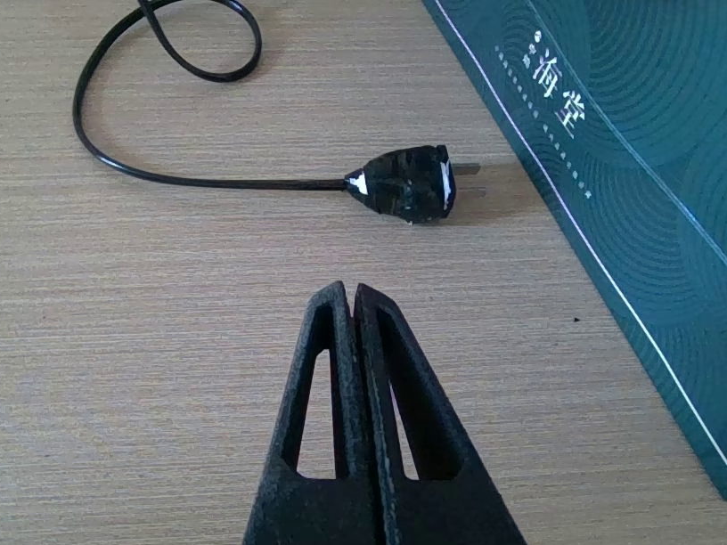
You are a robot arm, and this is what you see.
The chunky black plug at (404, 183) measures 0.031 m across.
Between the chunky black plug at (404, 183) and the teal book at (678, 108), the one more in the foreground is the teal book.
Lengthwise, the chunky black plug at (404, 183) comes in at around 0.046 m.
